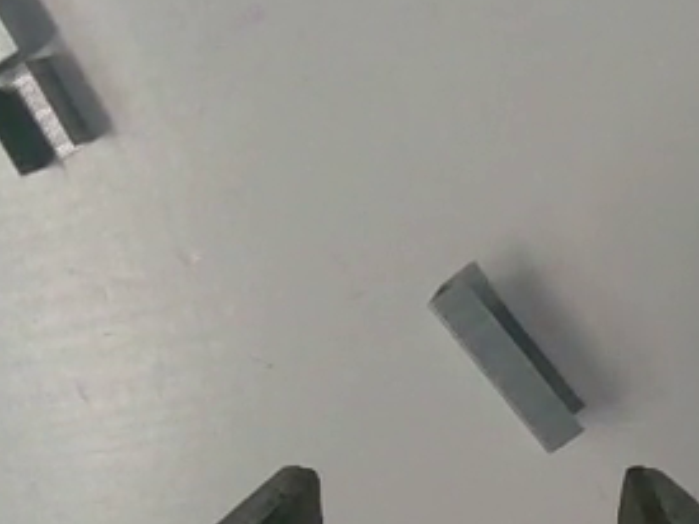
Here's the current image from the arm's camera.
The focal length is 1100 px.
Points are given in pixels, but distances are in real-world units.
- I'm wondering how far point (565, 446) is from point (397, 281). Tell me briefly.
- Going straight from point (397, 281) to point (565, 446) covers 44 mm.
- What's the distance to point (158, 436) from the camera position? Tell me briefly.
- The z-distance from the camera to point (158, 436) is 220 mm.
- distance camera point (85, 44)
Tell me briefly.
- Along the camera's viewing axis, point (85, 44) is 203 mm out.
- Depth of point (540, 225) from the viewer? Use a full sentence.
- From the look of it, point (540, 225) is 190 mm from the camera.
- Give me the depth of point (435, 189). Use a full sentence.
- Relative to the camera, point (435, 189) sits at a depth of 193 mm.
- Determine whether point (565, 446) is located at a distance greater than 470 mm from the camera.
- No
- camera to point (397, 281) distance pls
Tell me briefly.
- Point (397, 281) has a depth from the camera of 200 mm.
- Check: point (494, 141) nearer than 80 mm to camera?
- No
